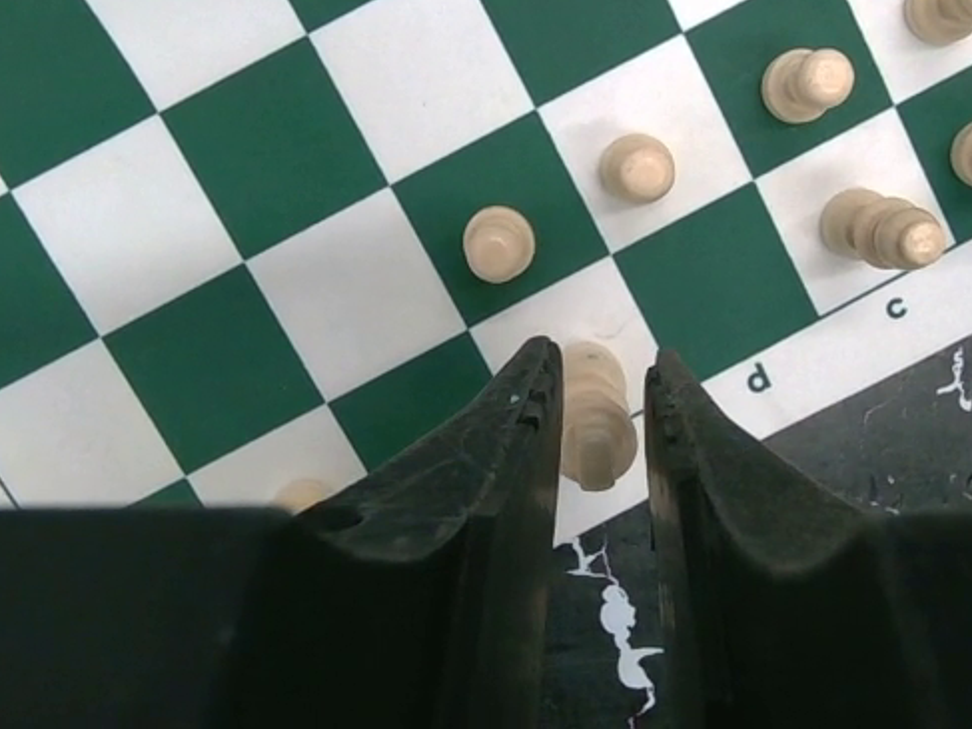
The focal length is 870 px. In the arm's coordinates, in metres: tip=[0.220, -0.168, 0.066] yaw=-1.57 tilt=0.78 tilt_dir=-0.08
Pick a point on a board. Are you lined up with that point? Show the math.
Board: at (280, 74)
Where the gripper would land if lowered straight down: (584, 315)
Error right in the image ~ -0.067 m
Error up in the image ~ 0.054 m
Image right, in the arm's axes = (cos(yaw), sin(yaw)) = (cos(-1.57), sin(-1.57)) = (0.001, -1.000)
Image up, in the arm's axes = (-sin(yaw), cos(yaw)) = (1.000, 0.001)
Move = error right * image right + error up * image up = -0.067 * (0.001, -1.000) + 0.054 * (1.000, 0.001) = (0.054, 0.067) m
New position = tip + move = (0.220, -0.168) + (0.054, 0.067) = (0.274, -0.101) m
Length of the move = sqrt(0.054**2 + 0.067**2) = 0.086 m
Lined up (within 0.02 m)? 0.086 >= 0.02, so no
